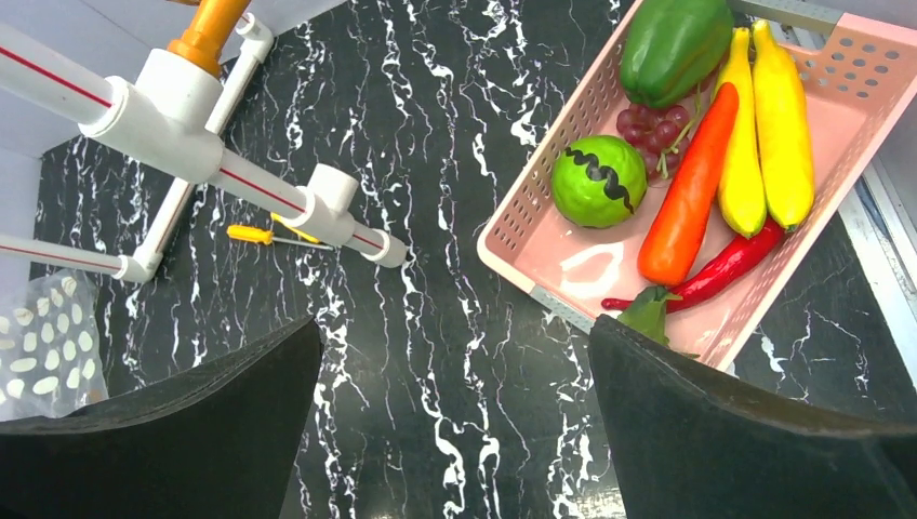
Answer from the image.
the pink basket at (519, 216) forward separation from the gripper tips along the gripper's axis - 22.9 cm.
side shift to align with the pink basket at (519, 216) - 6.0 cm right.
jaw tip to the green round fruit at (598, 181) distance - 27.0 cm.
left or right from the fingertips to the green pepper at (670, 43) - Right.
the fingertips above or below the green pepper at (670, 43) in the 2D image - Below.
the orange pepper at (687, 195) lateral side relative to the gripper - Right.
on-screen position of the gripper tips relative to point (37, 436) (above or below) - Above.
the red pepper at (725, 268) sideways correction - 22.0 cm right.
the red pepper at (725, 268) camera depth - 37.8 cm.
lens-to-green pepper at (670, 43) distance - 35.6 cm.
